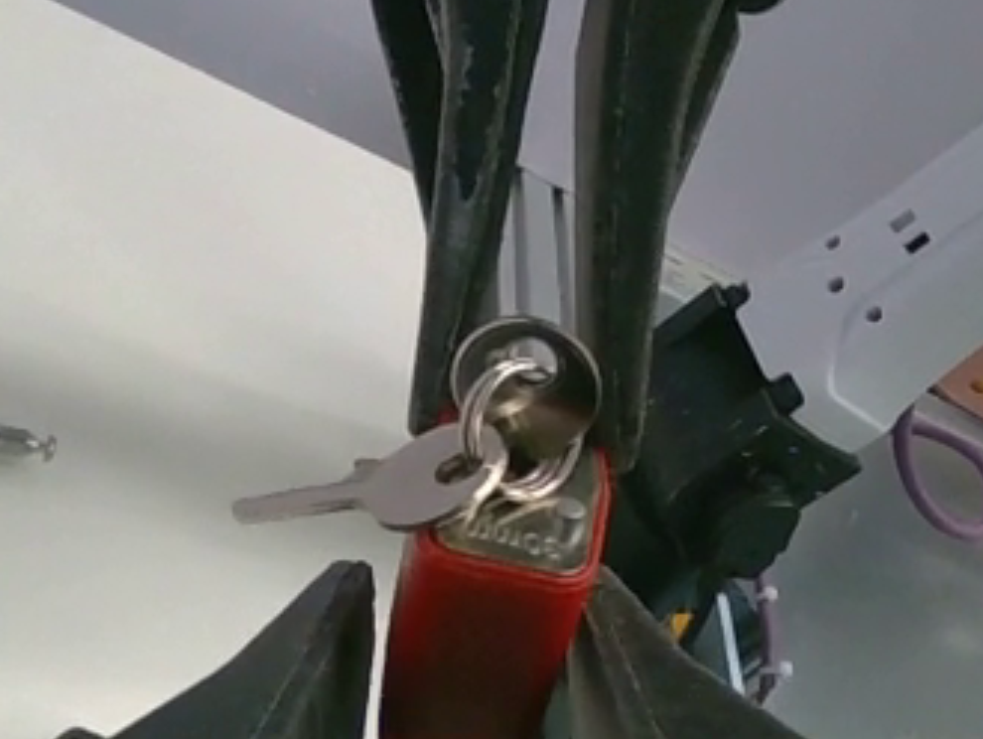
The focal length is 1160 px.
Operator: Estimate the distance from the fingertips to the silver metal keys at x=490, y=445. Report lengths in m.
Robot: About 0.032 m
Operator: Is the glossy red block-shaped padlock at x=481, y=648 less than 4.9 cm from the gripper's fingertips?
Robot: Yes
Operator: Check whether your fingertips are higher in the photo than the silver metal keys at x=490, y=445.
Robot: No
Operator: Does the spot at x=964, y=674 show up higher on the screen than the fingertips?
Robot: No
